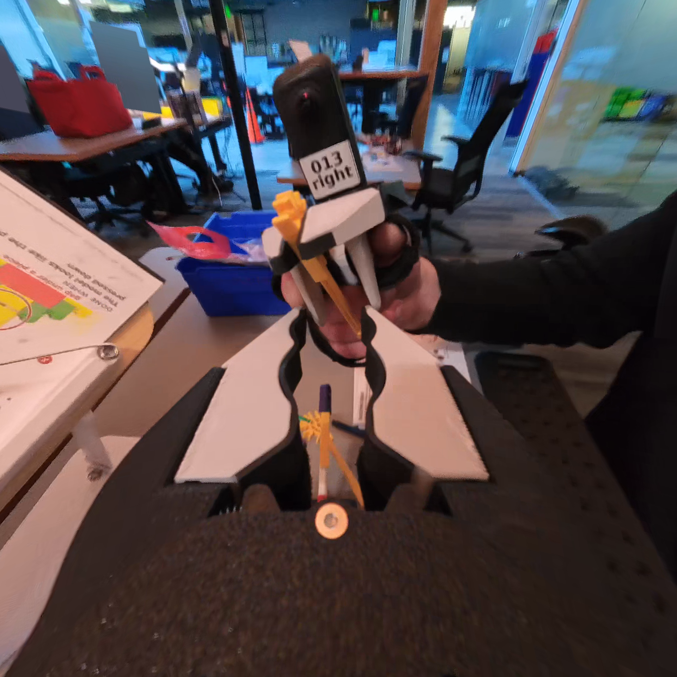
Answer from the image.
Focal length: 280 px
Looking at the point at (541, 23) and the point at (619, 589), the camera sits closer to the point at (619, 589).
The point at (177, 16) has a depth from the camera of 410 centimetres.
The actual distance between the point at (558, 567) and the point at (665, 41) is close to 350 centimetres.
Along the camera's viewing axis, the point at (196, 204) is 298 centimetres out.
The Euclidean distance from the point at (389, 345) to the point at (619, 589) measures 30 centimetres.
